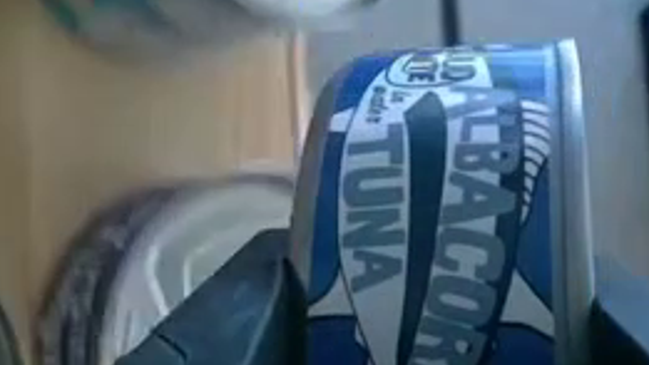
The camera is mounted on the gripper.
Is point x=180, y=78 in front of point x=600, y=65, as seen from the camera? Yes.
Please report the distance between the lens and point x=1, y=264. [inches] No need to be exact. 7 inches.
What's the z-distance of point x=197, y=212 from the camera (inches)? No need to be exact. 7 inches.
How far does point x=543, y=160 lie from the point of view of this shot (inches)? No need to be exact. 3 inches.
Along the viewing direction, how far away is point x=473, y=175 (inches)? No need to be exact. 3 inches.
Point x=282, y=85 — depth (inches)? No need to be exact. 10 inches.
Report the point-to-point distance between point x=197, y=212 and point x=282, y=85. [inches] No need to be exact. 3 inches.
